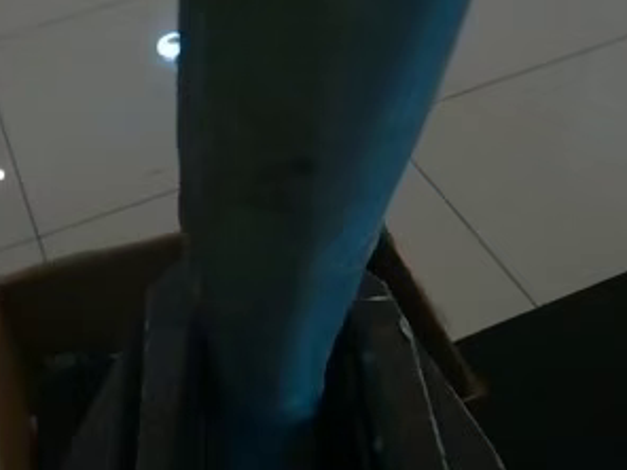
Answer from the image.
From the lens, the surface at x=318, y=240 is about 0.06m away.
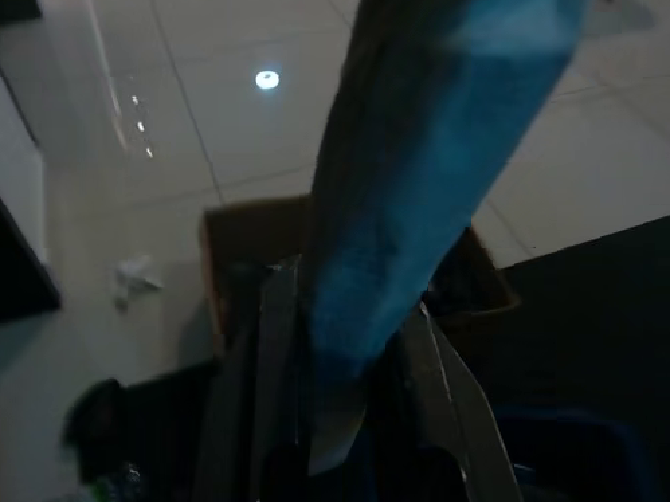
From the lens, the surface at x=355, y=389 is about 0.08m away.
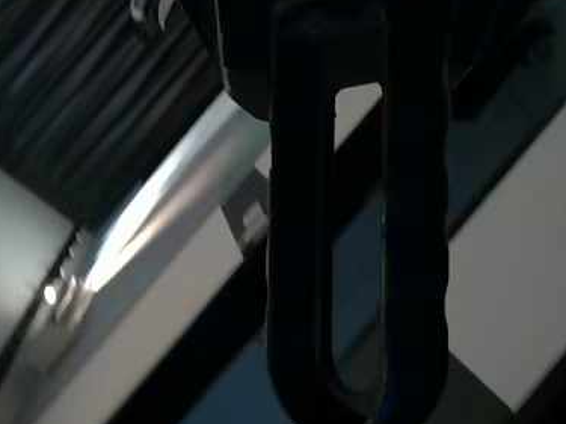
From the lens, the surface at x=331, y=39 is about 0.06m away.
